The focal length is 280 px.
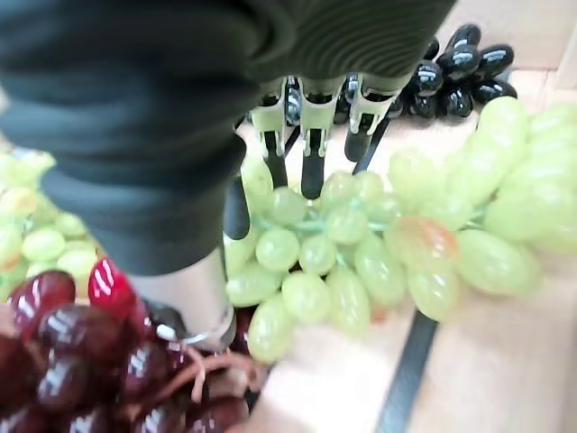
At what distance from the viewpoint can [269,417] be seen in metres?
0.142

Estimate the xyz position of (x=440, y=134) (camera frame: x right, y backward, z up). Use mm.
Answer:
(132, -228, 76)

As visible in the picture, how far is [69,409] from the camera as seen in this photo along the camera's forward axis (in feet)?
0.358

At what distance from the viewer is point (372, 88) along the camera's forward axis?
0.115m

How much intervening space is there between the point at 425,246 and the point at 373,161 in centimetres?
11.2

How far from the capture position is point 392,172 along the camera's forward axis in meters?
0.170

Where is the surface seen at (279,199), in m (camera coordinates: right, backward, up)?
(0.002, -0.163, 0.018)

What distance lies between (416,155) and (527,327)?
0.327 ft

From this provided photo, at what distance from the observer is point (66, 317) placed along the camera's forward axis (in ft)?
0.431

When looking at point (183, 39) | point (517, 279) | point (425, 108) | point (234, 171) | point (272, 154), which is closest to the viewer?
point (183, 39)

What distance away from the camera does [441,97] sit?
0.734ft

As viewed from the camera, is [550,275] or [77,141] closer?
[77,141]

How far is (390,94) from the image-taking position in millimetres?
117

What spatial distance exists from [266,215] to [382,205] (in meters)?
0.066

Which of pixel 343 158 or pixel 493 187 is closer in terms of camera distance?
pixel 493 187

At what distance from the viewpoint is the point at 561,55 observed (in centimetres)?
20.7

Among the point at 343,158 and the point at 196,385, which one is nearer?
the point at 196,385

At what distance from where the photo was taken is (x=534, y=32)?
206 millimetres

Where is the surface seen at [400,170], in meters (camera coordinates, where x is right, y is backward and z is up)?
(0.073, -0.166, 0.034)

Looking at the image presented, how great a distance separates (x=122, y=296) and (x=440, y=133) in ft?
0.823

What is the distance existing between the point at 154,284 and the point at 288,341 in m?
0.090

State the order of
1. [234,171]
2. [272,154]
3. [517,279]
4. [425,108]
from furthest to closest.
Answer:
[425,108] → [272,154] → [517,279] → [234,171]

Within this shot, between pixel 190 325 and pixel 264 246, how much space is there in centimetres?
6.5
